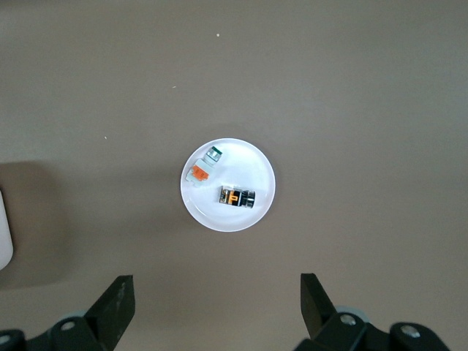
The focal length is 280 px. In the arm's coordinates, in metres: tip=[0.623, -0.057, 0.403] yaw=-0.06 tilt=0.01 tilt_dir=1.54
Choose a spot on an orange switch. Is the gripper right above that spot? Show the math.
Orange switch: at (237, 197)
Going straight down, the gripper lands at: (228, 185)
Gap right in the image: about 0.017 m
Gap up in the image: about -0.018 m
Image right, in the arm's axes = (cos(yaw), sin(yaw)) = (cos(-0.06), sin(-0.06)) = (0.998, -0.060)
Image up, in the arm's axes = (-sin(yaw), cos(yaw)) = (0.060, 0.998)
Move = gap right * image right + gap up * image up = 0.017 * (0.998, -0.060) + (-0.018) * (0.060, 0.998) = (0.016, -0.019) m
Goal = tip + move = (0.623, -0.057) + (0.016, -0.019) = (0.639, -0.076) m
Length of the move = sqrt(0.016^2 + (-0.019)^2) = 0.025 m
Lined up (within 0.02 m)? 0.025 >= 0.02, so no
